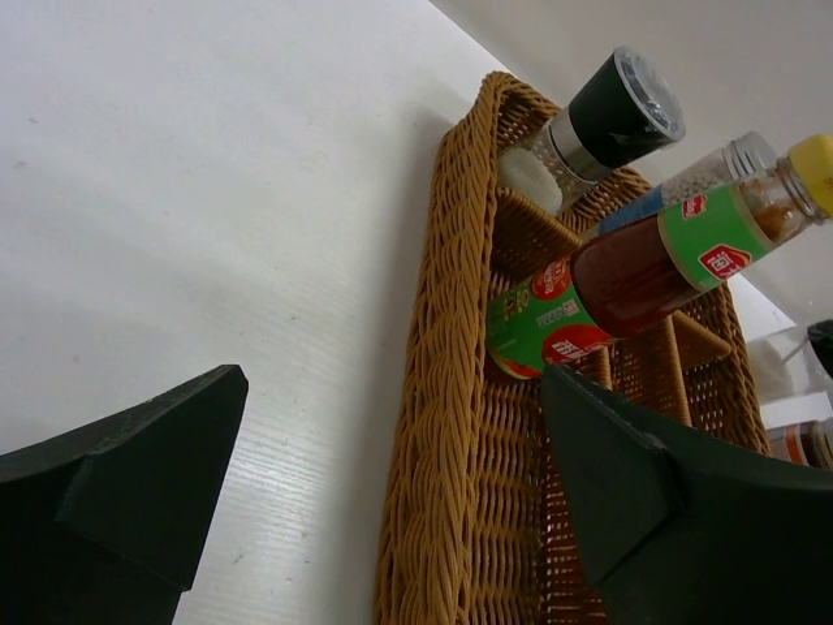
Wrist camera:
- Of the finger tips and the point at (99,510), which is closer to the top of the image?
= the finger tips
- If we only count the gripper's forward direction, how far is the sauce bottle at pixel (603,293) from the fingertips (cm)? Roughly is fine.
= 8
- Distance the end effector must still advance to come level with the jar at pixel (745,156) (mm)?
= 184
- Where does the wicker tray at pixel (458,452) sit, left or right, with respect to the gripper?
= right
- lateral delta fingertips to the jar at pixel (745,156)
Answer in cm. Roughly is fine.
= right 21
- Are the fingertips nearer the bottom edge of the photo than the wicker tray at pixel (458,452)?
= no
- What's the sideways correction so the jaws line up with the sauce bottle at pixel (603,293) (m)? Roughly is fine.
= right 0.10
